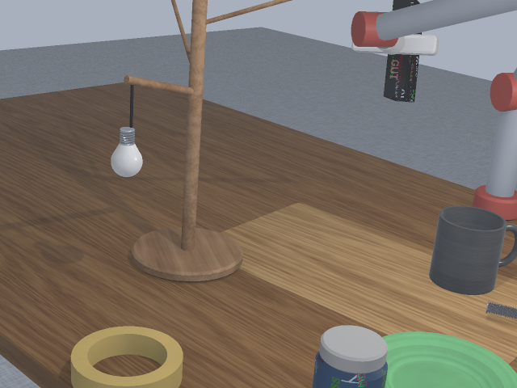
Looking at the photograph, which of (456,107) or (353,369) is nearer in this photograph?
(353,369)

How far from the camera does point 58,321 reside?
0.876 m

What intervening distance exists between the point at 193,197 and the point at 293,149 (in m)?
0.542

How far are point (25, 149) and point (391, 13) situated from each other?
25.80 inches

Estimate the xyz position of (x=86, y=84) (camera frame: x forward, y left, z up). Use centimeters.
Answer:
(473.4, 100.2, 63.6)

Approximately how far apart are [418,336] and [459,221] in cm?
24.3

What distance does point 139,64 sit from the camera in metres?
5.354

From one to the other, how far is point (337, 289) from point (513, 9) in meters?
0.481

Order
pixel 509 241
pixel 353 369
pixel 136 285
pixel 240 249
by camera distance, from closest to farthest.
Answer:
pixel 353 369, pixel 136 285, pixel 240 249, pixel 509 241

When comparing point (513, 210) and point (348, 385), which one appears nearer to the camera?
point (348, 385)

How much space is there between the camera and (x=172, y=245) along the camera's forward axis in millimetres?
1044

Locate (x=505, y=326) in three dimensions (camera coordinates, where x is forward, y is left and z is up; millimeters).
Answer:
(940, -285, -152)

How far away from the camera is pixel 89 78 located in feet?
16.040

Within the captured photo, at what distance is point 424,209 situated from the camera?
4.188ft

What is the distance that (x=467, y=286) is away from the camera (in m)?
1.003

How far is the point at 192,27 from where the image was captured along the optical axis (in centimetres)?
93.5

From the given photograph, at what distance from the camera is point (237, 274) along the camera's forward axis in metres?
1.015
